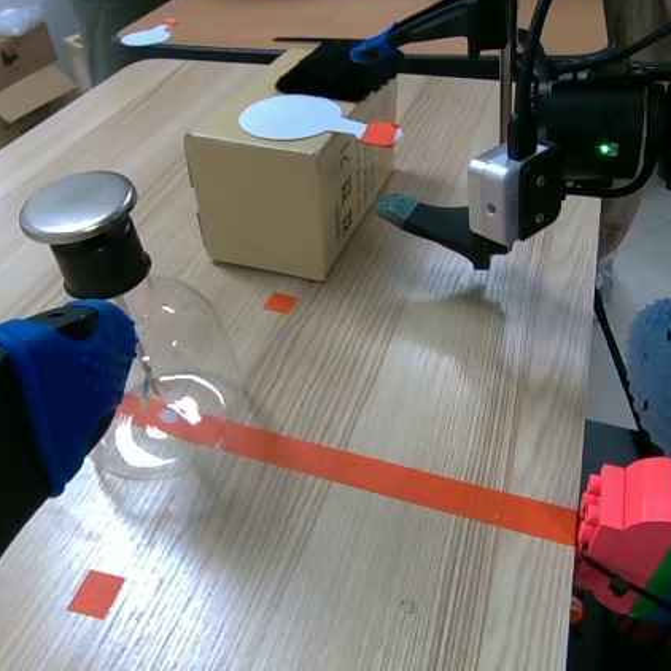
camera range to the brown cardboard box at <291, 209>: 42.0 centimetres
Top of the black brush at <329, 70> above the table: 11.3 centimetres
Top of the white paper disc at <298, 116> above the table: 10.4 centimetres
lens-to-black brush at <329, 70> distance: 46.4 centimetres
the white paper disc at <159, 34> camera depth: 88.8 centimetres
